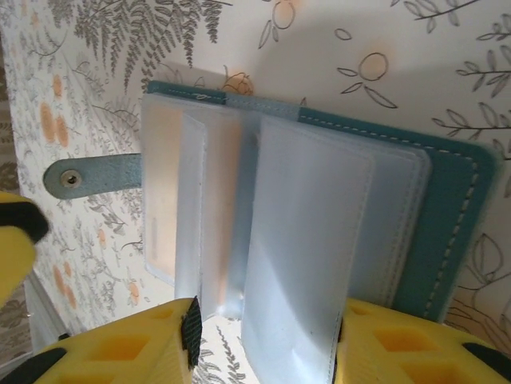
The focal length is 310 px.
- How far is it from the fingertips to the card holder at [319, 201]?
- 0.038 meters
